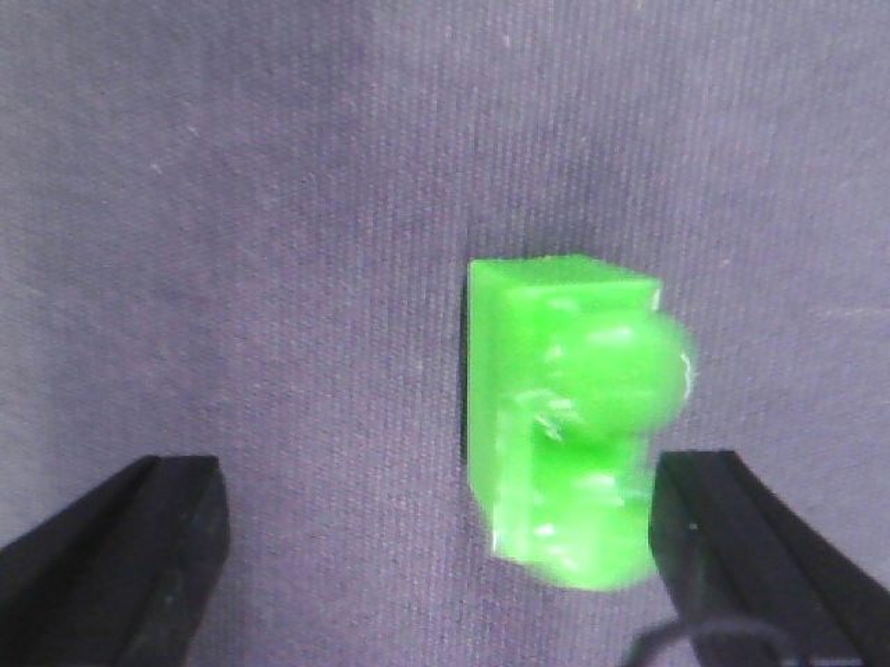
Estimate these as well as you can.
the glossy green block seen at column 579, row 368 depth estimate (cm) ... 13.7
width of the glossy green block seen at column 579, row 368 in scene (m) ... 0.052
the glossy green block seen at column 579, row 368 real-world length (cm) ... 7.7
